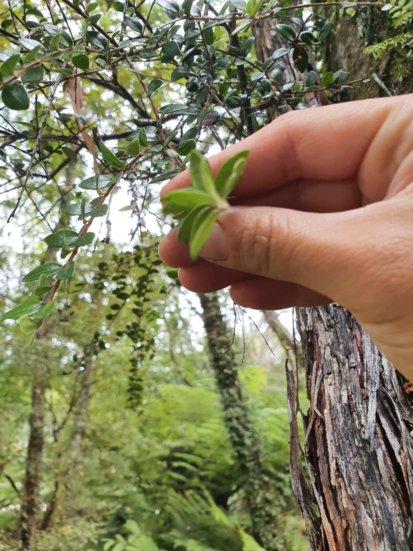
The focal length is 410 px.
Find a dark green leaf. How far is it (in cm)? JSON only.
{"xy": [42, 271], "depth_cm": 17.5}
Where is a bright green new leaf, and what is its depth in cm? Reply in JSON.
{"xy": [202, 234], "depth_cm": 12.6}
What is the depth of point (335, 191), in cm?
25.9
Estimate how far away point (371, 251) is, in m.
0.165
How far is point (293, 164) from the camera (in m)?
0.255
